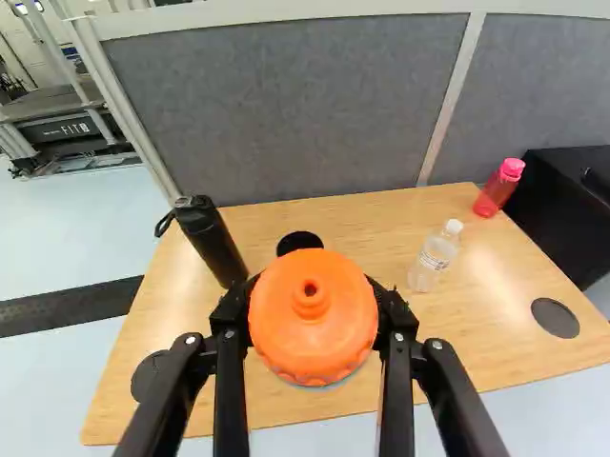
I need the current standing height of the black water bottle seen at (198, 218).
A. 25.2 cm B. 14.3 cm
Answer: A
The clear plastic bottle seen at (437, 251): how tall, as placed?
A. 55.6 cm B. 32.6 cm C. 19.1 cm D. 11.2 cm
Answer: C
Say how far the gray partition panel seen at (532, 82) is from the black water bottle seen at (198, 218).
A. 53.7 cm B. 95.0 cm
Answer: B
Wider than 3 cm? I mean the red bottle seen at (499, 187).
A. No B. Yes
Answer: B
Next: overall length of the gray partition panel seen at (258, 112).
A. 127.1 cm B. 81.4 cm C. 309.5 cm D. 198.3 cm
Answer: B
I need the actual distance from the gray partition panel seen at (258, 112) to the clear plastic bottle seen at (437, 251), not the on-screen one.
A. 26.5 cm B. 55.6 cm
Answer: B
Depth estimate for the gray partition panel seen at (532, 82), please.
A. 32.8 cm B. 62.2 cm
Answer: B
